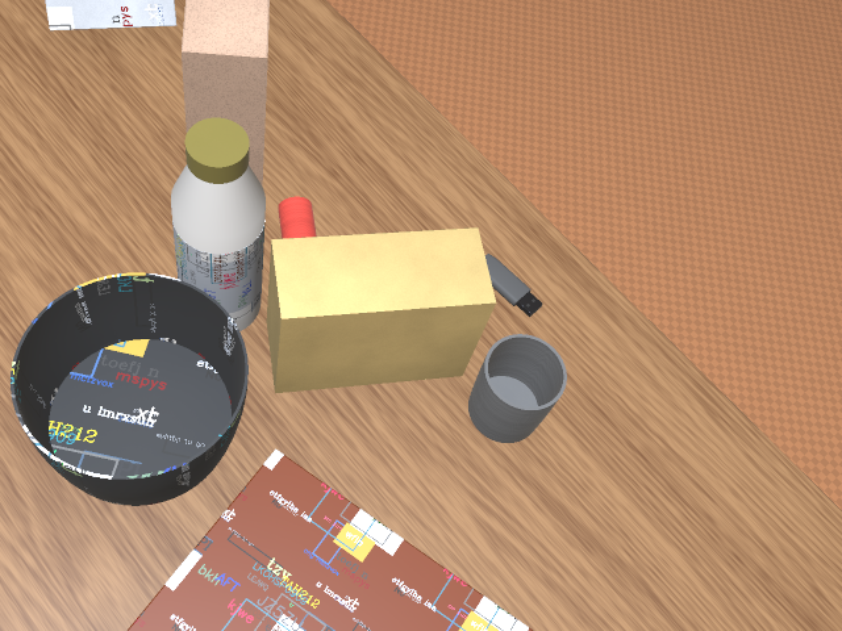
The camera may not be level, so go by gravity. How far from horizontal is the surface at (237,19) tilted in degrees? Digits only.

0

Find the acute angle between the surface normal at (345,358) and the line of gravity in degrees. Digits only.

90

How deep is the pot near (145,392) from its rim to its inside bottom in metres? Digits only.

0.060

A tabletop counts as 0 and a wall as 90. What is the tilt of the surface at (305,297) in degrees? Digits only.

0

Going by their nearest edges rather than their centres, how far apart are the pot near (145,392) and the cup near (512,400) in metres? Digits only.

0.129

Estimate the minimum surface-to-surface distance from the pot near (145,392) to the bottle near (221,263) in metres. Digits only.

0.007

